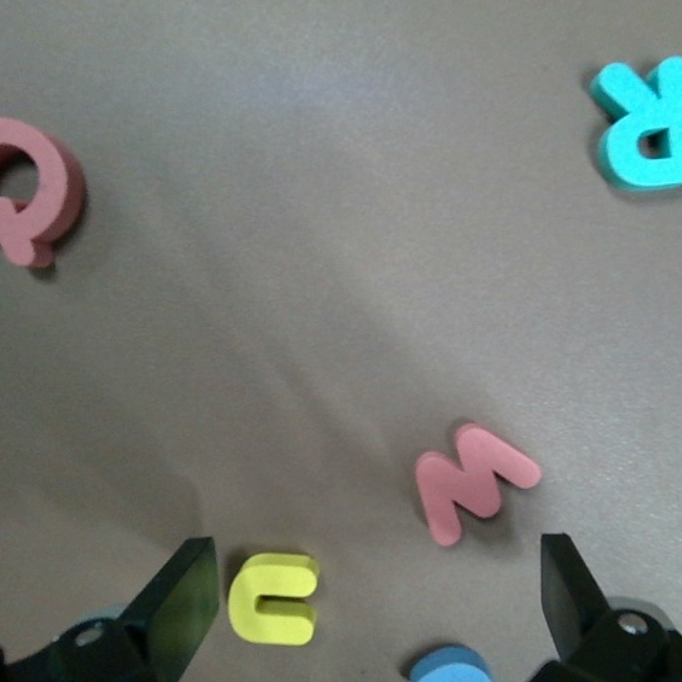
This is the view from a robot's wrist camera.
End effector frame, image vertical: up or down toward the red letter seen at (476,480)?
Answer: up
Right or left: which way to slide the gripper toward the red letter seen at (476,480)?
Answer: right
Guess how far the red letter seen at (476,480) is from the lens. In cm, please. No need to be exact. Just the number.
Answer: 15
